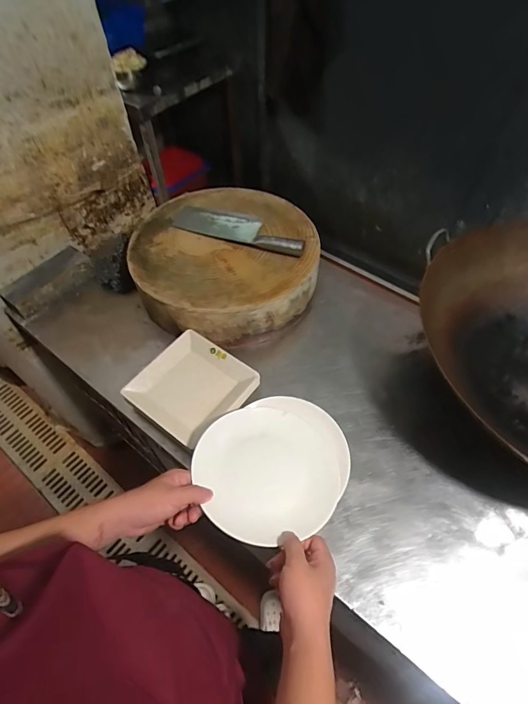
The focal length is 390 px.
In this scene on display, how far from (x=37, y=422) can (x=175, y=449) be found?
1.318 metres

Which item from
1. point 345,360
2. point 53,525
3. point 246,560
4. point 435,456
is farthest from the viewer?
point 246,560

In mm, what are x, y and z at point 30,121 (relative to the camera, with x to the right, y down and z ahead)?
(-491, -485, 817)

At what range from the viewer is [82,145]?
90.2 centimetres

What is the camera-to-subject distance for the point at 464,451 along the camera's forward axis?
673 mm

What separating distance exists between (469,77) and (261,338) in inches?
52.50

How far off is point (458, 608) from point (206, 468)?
41.8 centimetres

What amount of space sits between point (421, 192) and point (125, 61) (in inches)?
57.93

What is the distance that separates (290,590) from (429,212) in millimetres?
1797

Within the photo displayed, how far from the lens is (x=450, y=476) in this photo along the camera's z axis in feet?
2.189

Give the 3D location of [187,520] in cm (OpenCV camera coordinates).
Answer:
(-10.7, 23.4, 53.9)

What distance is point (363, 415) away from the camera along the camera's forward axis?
2.428ft

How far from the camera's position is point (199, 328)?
2.600 ft

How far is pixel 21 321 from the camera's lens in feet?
2.967

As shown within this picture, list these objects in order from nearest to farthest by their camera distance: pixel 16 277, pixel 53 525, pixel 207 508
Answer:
1. pixel 53 525
2. pixel 207 508
3. pixel 16 277

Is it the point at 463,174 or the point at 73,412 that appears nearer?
the point at 73,412

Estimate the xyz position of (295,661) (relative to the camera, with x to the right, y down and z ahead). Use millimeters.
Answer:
(31, 311, 390)

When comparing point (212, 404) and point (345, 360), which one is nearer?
point (212, 404)

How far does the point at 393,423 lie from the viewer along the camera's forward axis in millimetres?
727

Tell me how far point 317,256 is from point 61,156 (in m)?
0.636

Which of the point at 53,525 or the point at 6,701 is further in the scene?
the point at 53,525

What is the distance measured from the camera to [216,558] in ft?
4.353

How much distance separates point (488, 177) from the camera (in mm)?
1546
